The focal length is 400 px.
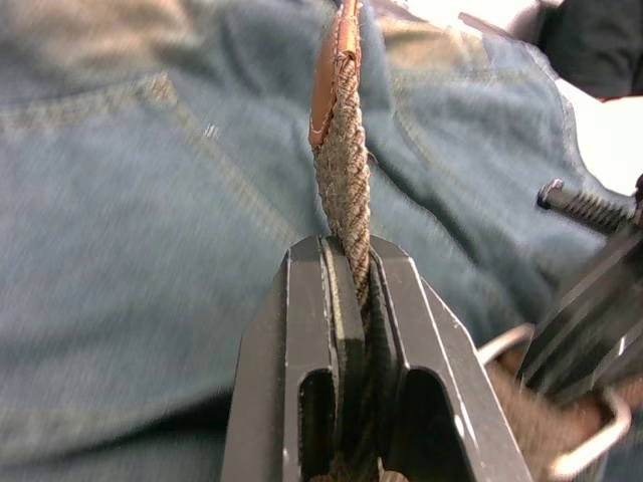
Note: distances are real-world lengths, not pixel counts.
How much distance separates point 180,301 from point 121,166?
7.5 centimetres

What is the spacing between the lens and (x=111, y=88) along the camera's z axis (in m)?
0.198

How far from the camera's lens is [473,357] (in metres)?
0.060

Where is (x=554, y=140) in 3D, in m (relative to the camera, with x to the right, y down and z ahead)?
(0.195, -0.083, 0.326)

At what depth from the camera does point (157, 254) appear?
14.8 centimetres

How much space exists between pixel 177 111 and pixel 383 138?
0.411 ft

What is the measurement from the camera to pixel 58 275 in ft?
0.419

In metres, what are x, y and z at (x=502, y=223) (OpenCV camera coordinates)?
(0.105, -0.009, 0.226)

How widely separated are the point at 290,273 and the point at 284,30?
0.229 meters

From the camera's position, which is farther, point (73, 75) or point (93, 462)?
point (73, 75)

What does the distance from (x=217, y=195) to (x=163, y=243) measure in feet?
0.131

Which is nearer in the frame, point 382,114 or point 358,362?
point 358,362

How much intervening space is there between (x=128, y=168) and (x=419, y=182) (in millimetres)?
153

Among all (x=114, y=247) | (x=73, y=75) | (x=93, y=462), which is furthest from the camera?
(x=73, y=75)

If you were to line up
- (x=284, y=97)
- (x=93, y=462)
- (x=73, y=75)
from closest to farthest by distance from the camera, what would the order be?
(x=93, y=462)
(x=73, y=75)
(x=284, y=97)

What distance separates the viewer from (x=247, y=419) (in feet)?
0.173

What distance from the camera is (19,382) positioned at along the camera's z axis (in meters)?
0.104

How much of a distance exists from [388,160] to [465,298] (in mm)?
99

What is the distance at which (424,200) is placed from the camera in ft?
0.732

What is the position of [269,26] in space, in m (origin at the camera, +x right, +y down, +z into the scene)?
(-0.032, -0.134, 0.247)

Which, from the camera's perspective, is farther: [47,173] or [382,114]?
[382,114]

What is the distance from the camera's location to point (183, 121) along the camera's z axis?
0.207 m

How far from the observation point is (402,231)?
197 millimetres
